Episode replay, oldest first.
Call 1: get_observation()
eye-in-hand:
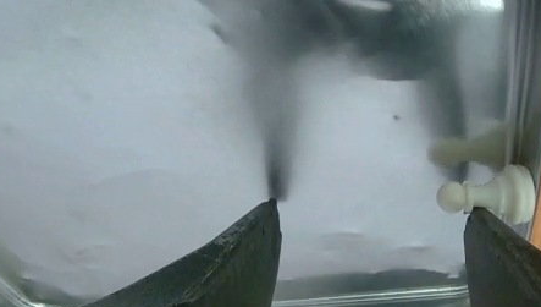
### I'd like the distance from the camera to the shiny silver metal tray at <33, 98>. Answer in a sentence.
The camera's distance to the shiny silver metal tray at <33, 98> comes out to 0.142 m.

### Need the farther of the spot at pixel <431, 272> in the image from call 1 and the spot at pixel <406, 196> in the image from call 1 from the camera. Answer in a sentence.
Depth comparison of the spot at pixel <431, 272> in the image from call 1 and the spot at pixel <406, 196> in the image from call 1: the farther is the spot at pixel <431, 272> in the image from call 1.

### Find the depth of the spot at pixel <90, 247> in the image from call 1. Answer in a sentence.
The estimated depth of the spot at pixel <90, 247> in the image from call 1 from the camera is 0.187 m.

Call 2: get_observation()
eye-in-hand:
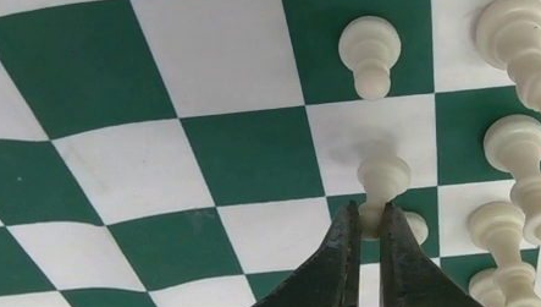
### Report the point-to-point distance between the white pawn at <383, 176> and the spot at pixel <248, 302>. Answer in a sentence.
From the white pawn at <383, 176> to the spot at pixel <248, 302> it is 0.095 m.

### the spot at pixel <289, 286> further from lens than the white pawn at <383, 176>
No.

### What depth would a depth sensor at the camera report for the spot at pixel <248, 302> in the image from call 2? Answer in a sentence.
The camera's distance to the spot at pixel <248, 302> in the image from call 2 comes out to 0.218 m.

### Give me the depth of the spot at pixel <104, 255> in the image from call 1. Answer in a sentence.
The spot at pixel <104, 255> in the image from call 1 appears at a camera distance of 0.189 m.

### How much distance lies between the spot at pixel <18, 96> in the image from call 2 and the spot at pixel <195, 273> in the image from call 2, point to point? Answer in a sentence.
In the real scene, the spot at pixel <18, 96> in the image from call 2 and the spot at pixel <195, 273> in the image from call 2 are separated by 0.086 m, point to point.

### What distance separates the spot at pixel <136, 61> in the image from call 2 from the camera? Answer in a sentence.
From the lens, the spot at pixel <136, 61> in the image from call 2 is about 0.149 m away.

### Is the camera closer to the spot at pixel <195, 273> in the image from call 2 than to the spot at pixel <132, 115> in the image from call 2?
No.

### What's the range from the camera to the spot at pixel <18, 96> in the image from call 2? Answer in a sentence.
The z-distance from the camera to the spot at pixel <18, 96> in the image from call 2 is 0.162 m.

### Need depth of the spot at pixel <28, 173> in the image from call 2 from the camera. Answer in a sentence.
In camera coordinates, the spot at pixel <28, 173> in the image from call 2 has a depth of 0.181 m.

